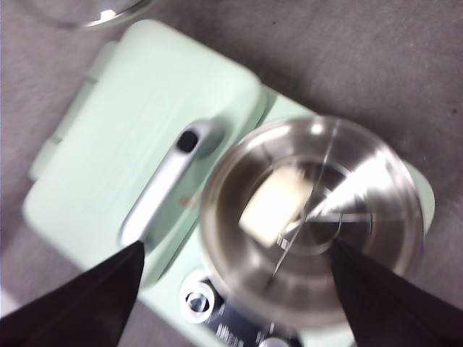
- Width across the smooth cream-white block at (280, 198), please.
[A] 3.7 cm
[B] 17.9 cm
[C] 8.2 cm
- A
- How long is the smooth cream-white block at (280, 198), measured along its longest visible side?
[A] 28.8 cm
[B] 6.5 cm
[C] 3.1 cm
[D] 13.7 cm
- B
